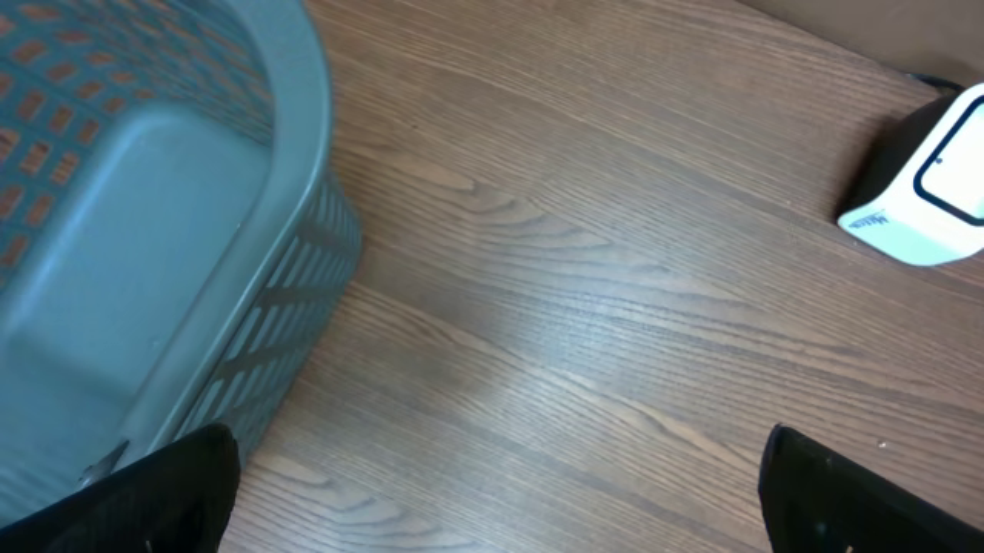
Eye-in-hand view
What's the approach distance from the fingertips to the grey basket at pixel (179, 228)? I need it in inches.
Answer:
13.2 inches
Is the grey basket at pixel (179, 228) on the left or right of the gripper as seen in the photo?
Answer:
left
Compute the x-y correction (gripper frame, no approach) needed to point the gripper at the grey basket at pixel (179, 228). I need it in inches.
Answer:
left: 10.9 inches and down: 3.1 inches
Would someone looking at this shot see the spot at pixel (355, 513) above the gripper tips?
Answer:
no
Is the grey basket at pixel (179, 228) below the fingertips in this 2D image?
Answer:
no
